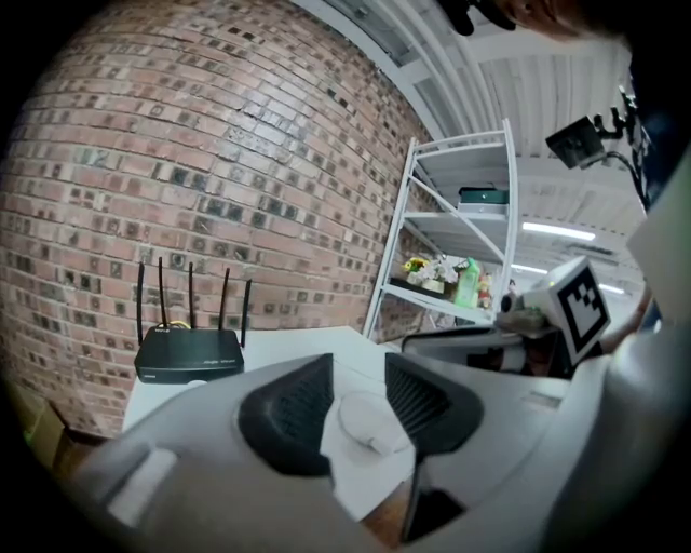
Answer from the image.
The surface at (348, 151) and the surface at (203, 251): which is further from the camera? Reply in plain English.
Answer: The surface at (348, 151) is further.
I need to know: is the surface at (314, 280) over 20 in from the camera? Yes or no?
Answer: yes
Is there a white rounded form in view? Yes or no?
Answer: yes
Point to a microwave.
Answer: I don't see the microwave anywhere in the frame.
